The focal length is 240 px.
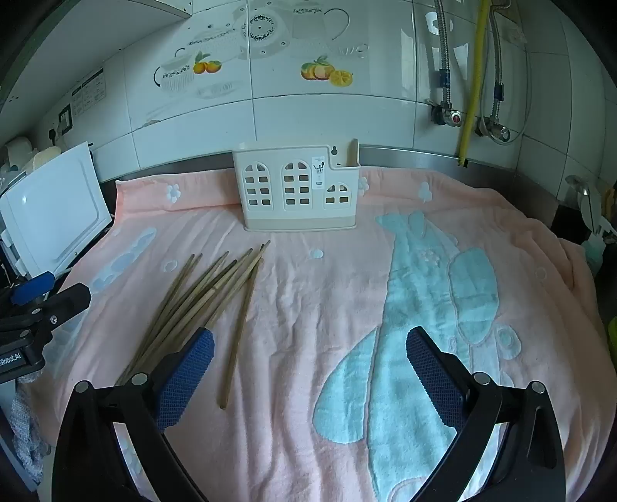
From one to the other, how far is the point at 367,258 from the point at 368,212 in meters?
0.147

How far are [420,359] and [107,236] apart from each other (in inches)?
25.58

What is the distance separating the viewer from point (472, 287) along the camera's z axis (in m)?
0.267

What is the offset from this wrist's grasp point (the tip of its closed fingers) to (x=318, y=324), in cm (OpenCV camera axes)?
(1.0, 2.8, 11.5)

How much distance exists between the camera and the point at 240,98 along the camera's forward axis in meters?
0.385

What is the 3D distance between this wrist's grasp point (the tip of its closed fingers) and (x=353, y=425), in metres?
0.108

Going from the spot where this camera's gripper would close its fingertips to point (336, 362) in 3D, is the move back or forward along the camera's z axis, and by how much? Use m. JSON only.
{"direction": "forward", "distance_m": 0.080}

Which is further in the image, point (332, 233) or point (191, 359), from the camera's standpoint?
point (332, 233)

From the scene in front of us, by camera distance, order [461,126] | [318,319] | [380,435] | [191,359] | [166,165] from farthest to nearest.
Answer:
[166,165] → [461,126] → [318,319] → [380,435] → [191,359]

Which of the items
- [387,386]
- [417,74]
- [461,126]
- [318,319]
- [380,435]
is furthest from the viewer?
[461,126]

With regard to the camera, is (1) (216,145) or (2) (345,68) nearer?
(2) (345,68)

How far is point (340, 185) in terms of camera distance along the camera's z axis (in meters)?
0.349

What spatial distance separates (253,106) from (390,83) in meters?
0.279

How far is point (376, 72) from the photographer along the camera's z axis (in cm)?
33.8

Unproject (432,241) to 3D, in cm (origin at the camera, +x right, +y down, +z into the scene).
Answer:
(21.0, -3.6, 36.0)

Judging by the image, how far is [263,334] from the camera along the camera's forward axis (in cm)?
23.5

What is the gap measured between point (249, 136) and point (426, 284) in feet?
1.425

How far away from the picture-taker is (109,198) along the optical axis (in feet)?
1.588

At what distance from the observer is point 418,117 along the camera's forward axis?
38.8 centimetres

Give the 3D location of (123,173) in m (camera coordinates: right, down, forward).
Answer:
(-0.511, -0.247, 0.476)

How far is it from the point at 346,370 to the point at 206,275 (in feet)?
0.721

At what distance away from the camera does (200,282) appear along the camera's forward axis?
0.296 meters

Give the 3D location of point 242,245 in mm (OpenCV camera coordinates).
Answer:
(-102, -27, 366)

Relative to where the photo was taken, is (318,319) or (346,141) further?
(346,141)

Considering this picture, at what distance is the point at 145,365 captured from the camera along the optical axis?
196mm

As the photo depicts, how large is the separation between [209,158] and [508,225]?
25.66 inches

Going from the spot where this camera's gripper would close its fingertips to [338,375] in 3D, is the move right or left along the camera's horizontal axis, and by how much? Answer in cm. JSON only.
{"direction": "right", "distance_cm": 2.7}
